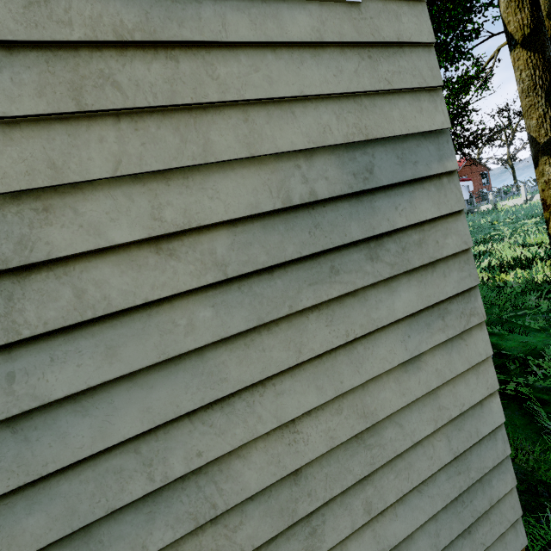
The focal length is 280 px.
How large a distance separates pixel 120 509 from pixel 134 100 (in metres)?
1.63

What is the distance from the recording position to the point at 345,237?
1.44 m

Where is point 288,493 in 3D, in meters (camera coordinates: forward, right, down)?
(1.36, 0.07, 1.07)

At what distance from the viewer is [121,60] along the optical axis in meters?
1.08

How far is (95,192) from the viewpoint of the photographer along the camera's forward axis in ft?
3.48

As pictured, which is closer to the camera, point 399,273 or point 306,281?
point 306,281

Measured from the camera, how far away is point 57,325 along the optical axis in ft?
3.31

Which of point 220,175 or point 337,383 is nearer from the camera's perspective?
point 220,175

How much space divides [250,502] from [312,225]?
1349mm

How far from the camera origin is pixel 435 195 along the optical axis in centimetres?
167

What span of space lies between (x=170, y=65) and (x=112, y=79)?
238mm

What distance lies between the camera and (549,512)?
238 centimetres

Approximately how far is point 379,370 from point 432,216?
3.16ft

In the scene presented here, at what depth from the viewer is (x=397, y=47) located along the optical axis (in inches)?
61.6

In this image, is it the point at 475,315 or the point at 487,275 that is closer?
the point at 475,315

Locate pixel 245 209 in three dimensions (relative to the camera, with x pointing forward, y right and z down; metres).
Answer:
(1.25, -0.14, -0.30)

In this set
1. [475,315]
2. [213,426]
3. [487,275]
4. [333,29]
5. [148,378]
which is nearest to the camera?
[148,378]

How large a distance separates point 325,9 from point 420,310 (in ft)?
5.56

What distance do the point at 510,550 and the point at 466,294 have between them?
1.90 metres

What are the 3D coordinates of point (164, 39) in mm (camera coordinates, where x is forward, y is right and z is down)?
(1123, -454, -963)

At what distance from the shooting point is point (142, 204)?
1111mm

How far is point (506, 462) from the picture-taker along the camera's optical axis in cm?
195

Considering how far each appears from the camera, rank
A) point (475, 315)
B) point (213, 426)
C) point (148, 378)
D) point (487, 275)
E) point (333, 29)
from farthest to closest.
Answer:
1. point (487, 275)
2. point (475, 315)
3. point (333, 29)
4. point (213, 426)
5. point (148, 378)
